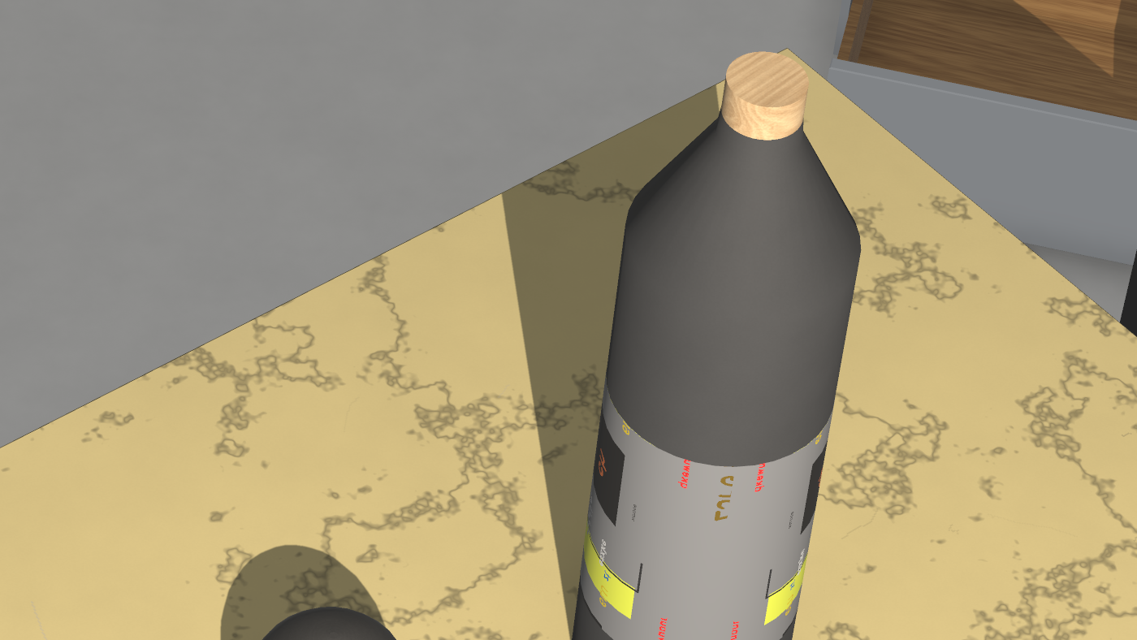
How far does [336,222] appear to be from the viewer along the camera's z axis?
3445mm

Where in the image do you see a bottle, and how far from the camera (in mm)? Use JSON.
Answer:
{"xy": [720, 378], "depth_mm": 1766}

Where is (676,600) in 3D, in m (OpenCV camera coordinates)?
(0.042, 0.109, 1.853)

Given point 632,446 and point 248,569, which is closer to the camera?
point 632,446

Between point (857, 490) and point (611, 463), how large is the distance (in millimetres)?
207

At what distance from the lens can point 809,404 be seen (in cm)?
179.2

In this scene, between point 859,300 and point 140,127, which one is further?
point 140,127

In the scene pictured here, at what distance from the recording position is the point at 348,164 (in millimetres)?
3489

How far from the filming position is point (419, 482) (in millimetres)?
1993

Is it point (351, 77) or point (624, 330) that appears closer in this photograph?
point (624, 330)

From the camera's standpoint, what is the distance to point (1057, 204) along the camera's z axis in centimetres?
344.7

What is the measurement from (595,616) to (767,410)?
15.2 cm

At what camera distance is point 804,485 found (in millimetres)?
1829

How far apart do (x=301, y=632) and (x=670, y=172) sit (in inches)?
9.41

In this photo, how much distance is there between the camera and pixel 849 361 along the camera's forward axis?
206.5 centimetres

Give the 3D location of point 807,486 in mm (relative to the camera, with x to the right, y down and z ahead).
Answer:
(92, 64, 1833)

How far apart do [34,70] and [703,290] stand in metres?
1.852

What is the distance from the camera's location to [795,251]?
1741 mm
